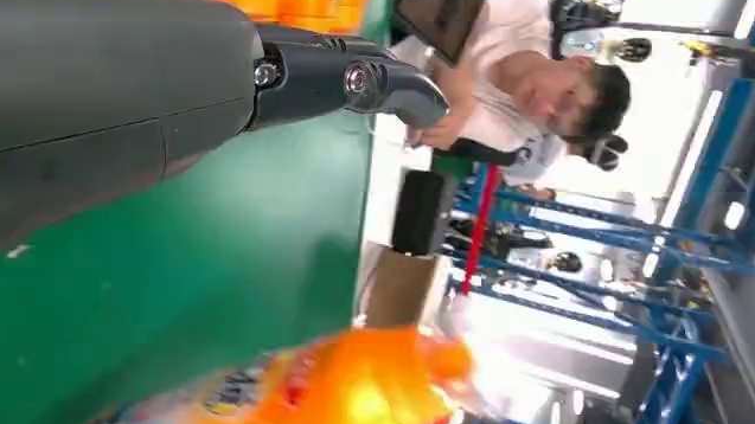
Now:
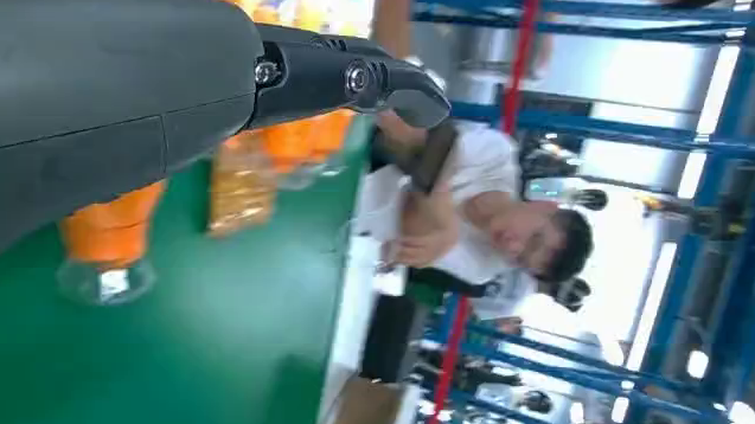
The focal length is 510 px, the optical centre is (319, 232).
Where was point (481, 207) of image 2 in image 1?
[511, 70]
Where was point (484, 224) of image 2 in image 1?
[513, 87]
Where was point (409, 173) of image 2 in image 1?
[433, 44]
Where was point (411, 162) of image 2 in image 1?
[436, 31]
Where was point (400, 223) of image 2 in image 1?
hidden
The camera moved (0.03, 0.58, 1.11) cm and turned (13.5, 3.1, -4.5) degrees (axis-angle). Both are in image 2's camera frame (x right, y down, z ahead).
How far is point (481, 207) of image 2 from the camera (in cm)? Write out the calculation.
Same point in image 1: (511, 70)
Lens distortion: small
Corrected for the turn = (511, 70) rotated by (-13.5, -3.1, 4.5) degrees = (480, 210)
Shift in y = 210 - 207 = 3 px, too small to triangulate
Estimated depth ≈ 133.0 cm
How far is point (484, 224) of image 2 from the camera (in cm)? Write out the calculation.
Same point in image 1: (513, 87)
Lens distortion: small
Corrected for the turn = (513, 87) rotated by (-13.5, -3.1, 4.5) degrees = (482, 226)
Shift in x = 482 - 484 = -2 px, too small to triangulate
Estimated depth ≈ 133.3 cm
